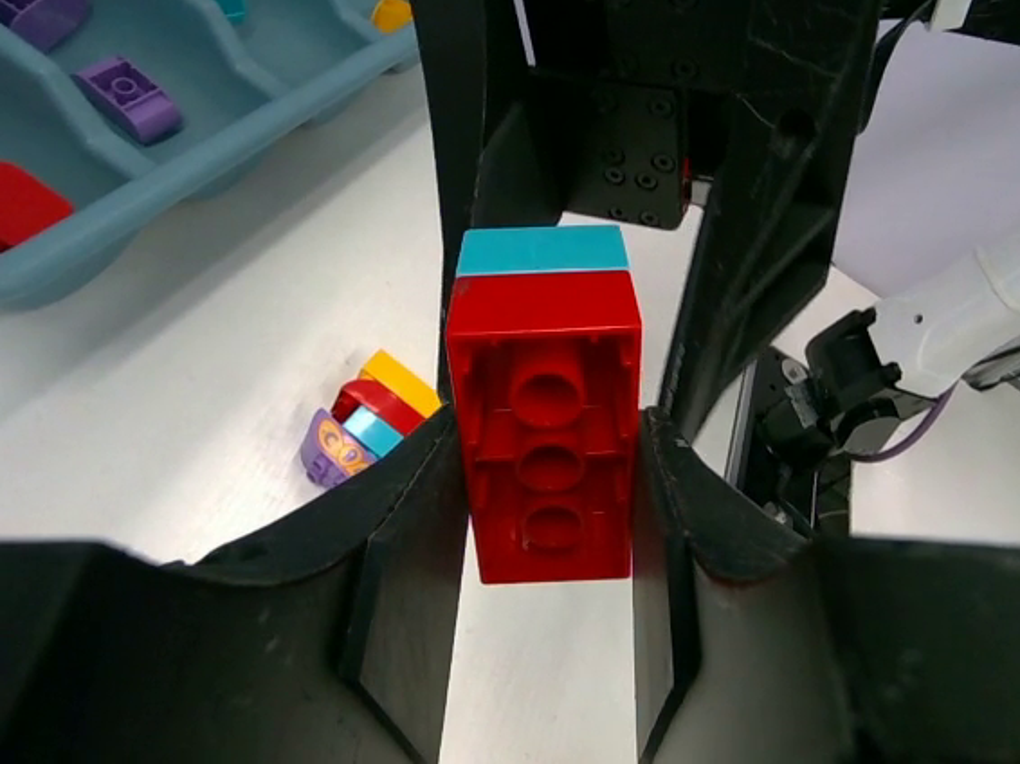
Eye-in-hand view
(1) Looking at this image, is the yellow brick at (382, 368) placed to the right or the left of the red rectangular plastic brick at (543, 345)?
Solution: left
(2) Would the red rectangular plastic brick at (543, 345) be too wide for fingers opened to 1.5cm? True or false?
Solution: true
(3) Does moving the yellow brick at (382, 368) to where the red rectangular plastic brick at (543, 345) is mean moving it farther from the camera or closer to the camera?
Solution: closer
